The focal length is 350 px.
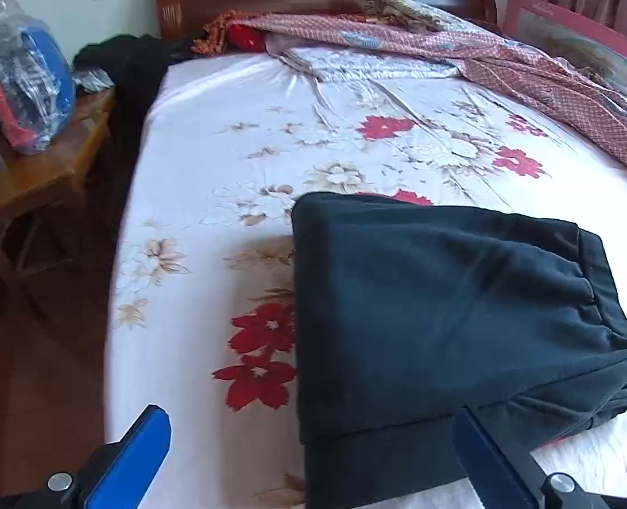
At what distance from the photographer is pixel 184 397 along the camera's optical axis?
0.238m

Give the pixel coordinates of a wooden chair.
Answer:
[16, 158]

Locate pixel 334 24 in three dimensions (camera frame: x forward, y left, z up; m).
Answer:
(1.018, -0.071, 0.789)

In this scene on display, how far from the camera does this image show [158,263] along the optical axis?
341 mm

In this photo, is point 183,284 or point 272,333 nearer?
point 272,333

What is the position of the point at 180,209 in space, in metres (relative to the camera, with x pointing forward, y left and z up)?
(0.407, 0.159, 0.058)

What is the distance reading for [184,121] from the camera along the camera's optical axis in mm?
623

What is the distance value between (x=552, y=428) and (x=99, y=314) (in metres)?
1.093

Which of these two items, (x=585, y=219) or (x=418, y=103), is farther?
(x=418, y=103)

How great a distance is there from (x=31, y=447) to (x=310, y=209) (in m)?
0.947

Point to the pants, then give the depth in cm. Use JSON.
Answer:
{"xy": [447, 330], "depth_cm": 21.7}

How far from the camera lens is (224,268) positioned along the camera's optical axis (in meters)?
0.334

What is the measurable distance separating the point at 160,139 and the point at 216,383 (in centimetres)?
48.9

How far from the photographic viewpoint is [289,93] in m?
0.716

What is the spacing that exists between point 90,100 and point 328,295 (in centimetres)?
125.0

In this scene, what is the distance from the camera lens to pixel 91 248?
2.472 feet

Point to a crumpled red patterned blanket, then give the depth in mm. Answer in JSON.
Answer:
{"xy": [554, 88], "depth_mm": 747}

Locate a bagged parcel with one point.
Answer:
(22, 83)

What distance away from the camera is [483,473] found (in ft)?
0.259

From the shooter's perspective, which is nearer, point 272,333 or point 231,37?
point 272,333

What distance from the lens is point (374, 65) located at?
86.7 cm
